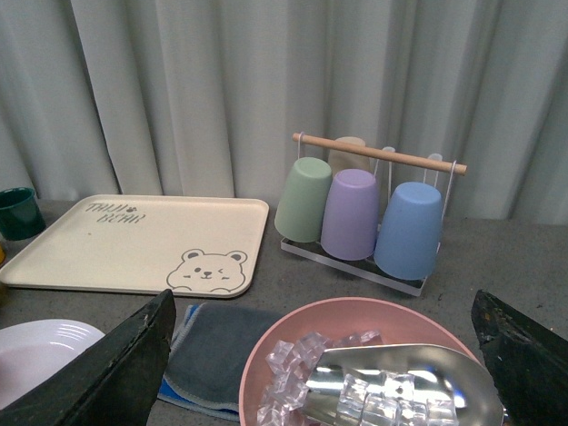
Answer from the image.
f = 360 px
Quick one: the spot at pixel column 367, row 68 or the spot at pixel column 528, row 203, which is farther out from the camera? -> the spot at pixel column 528, row 203
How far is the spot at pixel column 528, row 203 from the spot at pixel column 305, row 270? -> 46.4 cm
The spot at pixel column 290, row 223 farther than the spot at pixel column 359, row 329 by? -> 15.2 cm
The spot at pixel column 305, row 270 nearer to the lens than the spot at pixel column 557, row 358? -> no
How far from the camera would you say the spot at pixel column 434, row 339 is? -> 32.6 cm
